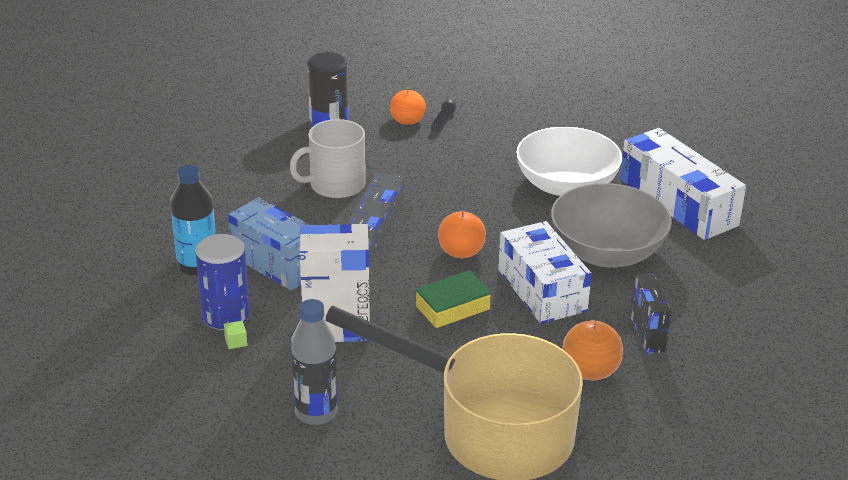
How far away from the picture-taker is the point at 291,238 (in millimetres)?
1966

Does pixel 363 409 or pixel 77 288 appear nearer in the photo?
pixel 363 409

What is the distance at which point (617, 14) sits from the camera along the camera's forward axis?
2.727 metres

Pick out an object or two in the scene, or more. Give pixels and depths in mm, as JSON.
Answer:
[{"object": "box", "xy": [650, 313], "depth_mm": 1852}]

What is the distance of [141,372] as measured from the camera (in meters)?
1.844

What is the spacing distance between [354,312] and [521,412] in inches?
10.49

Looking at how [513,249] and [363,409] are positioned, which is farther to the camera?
[513,249]

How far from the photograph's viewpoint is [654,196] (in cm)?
217.7

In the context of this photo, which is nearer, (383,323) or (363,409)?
(363,409)

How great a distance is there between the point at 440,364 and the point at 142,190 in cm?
70.5

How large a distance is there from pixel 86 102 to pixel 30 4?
1.392 ft

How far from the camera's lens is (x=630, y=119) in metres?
2.397

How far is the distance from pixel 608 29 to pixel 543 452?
4.004ft

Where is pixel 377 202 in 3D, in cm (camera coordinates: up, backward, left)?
(5.7, -211.3, 7.1)

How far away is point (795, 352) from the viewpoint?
1.894 meters

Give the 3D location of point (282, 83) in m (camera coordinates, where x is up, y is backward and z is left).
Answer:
(0.280, -2.486, 0.253)

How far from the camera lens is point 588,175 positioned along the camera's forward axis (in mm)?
2241

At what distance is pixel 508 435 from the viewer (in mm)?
1643
